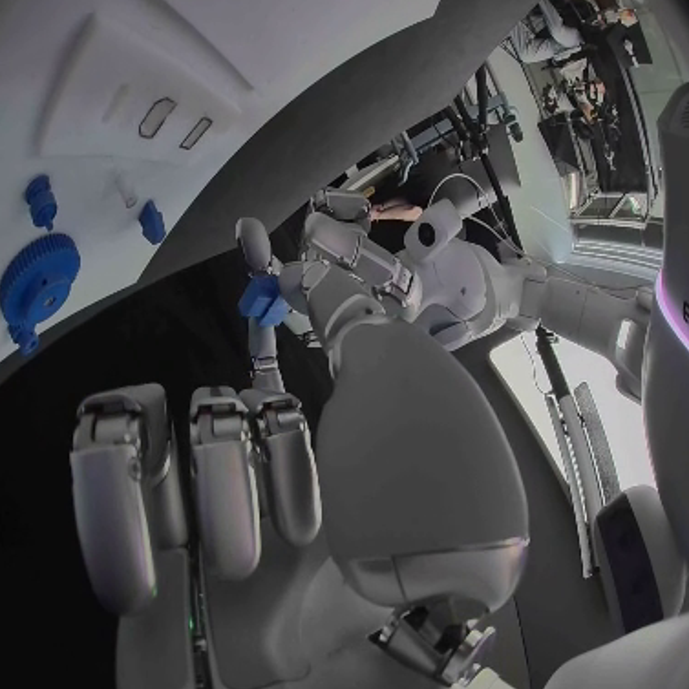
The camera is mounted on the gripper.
**Question:** I need to know: is the surface at column 337, row 95 over 47 cm from the camera?
**Answer:** nope

**Question:** The surface at column 498, row 364 is less than 400 cm from camera, true?
**Answer:** yep

**Question:** What's the distance from my viewpoint to the surface at column 267, row 117 in centimeters?
**Answer:** 17.4 cm

**Question:** Farther one, the surface at column 103, row 335 or the surface at column 150, row 158?
**Answer:** the surface at column 103, row 335

**Question:** Where along the depth axis is the surface at column 262, row 163, counting from the camera in centimeters?
**Answer:** 25.9 cm

**Question:** How far does the surface at column 494, row 388 lie from the point of view of this shot in centimeters?
**Answer:** 212.6 cm

**Question:** Now find how far the surface at column 267, row 117 is from the surface at column 262, row 163. Give it in centimeters.
**Answer:** 9.3 cm

**Question:** dist the surface at column 494, row 388 to the surface at column 337, row 95 in centimeters?
**Answer:** 246.1 cm

